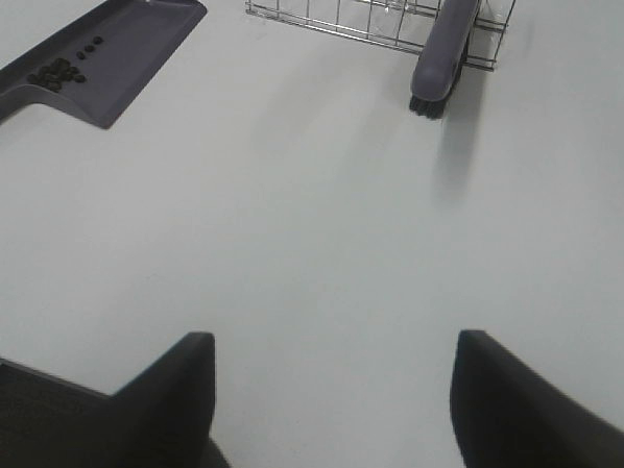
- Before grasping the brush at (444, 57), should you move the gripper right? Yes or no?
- Yes.
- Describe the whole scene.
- A mostly bare white table is seen from above, with a dark grey dustpan-like tray holding small dark pieces at the top left. A wire rack and a dark grey brush are at the top right. Two blurry dark gripper fingers show at the bottom edge.
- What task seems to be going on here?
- Sweeping up small dark bits
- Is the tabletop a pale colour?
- Yes, it's whitish.
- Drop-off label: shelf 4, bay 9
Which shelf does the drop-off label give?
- The label gives shelf 4.
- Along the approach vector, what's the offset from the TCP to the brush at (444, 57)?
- 0.32 m from the fingertips.
